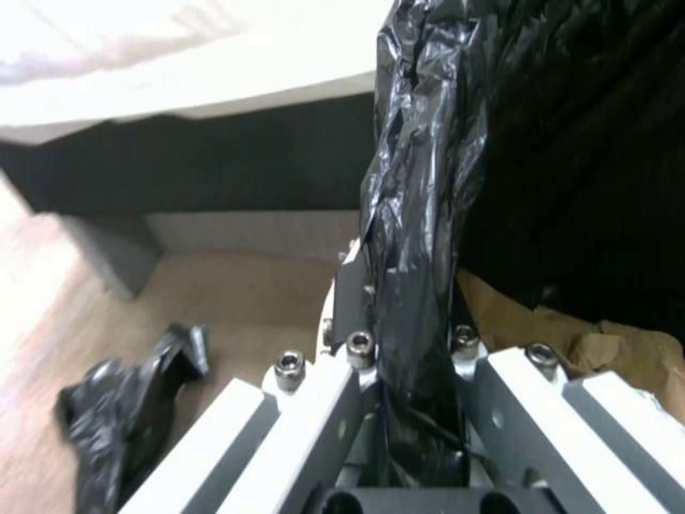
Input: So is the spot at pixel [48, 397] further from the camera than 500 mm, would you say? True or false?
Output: True.
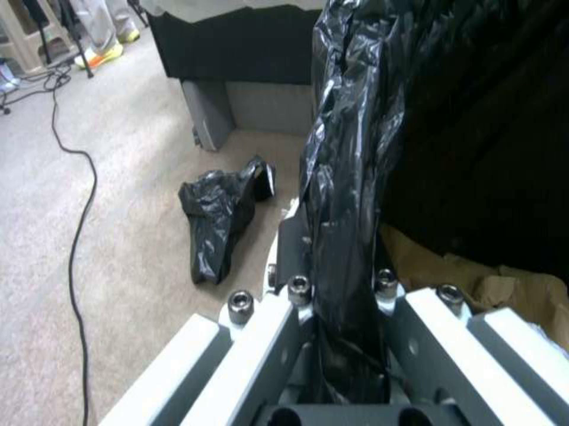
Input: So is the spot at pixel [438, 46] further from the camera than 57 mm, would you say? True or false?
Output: True.
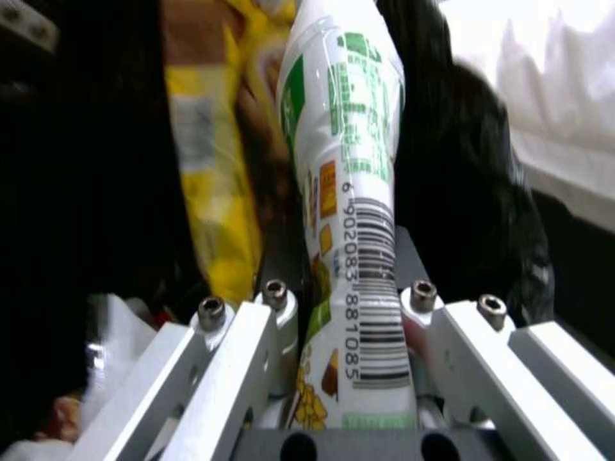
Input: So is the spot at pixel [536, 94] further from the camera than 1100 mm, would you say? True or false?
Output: False.
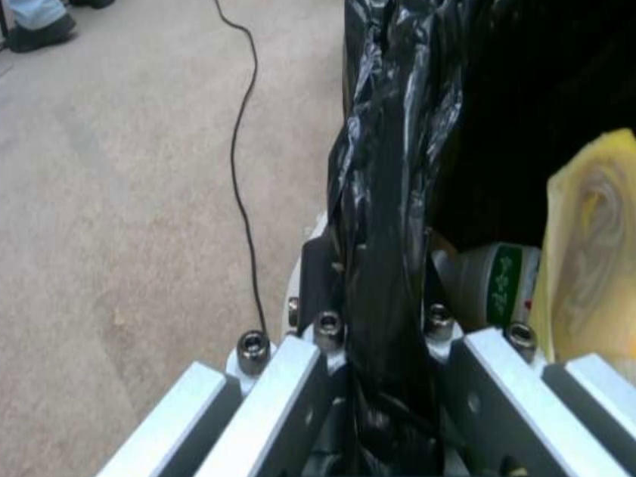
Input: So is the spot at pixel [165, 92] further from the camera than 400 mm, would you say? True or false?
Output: True.
